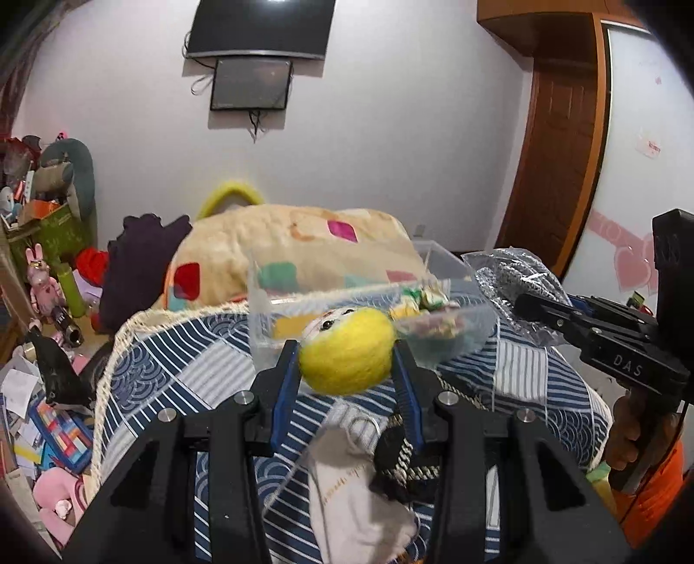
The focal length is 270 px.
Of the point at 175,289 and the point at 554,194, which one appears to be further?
the point at 554,194

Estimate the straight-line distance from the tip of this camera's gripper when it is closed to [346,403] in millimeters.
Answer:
111

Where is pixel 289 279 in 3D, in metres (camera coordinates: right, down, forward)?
(-0.072, -0.001, 0.325)

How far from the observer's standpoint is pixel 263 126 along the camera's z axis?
3.885 ft

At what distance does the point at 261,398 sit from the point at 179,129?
1.502 meters

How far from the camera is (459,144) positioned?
63.42 inches

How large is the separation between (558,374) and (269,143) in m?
1.479

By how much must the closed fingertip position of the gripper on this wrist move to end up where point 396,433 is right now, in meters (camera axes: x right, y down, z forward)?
(0.036, 0.075, 0.037)

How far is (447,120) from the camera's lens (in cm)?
148.2

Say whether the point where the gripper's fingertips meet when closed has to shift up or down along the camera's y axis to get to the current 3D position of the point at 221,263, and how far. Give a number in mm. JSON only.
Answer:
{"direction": "up", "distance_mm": 75}

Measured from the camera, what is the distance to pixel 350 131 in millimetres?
1351

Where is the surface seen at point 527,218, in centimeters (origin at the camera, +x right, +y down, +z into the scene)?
(147.3, -50.5, 178.0)

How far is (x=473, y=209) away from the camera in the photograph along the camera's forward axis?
6.508ft

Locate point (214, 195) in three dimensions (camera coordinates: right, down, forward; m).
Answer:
(-0.716, -0.458, 1.266)

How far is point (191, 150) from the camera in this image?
1106 mm

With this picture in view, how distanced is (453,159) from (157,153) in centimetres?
189.3

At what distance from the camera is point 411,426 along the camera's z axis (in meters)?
0.073

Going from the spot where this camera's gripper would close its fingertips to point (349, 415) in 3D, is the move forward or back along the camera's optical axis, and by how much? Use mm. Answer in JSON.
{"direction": "forward", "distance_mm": 75}

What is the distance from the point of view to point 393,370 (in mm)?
106

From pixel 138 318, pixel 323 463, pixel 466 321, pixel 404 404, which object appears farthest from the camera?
pixel 138 318

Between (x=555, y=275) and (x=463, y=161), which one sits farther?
(x=463, y=161)

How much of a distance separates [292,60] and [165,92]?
68.5 cm

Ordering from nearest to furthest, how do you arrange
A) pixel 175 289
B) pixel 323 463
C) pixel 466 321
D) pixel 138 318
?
1. pixel 323 463
2. pixel 466 321
3. pixel 138 318
4. pixel 175 289

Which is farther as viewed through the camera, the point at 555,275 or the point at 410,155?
the point at 410,155

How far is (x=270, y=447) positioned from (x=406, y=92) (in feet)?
5.774

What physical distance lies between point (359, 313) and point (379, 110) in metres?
1.587

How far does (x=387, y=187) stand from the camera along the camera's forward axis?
1.627 metres
